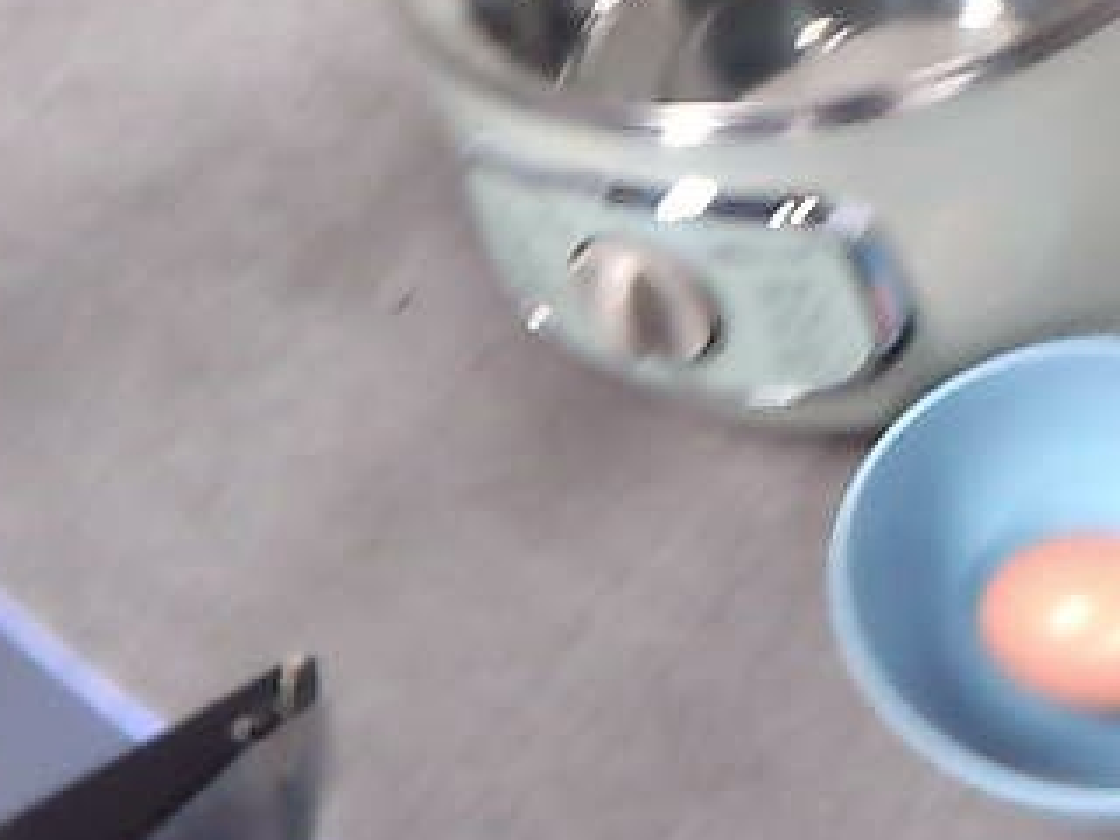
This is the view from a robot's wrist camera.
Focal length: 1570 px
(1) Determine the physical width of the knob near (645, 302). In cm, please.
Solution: Looks like 3.4 cm.
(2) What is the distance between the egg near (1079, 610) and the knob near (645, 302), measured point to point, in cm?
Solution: Roughly 12.5 cm in a straight line.
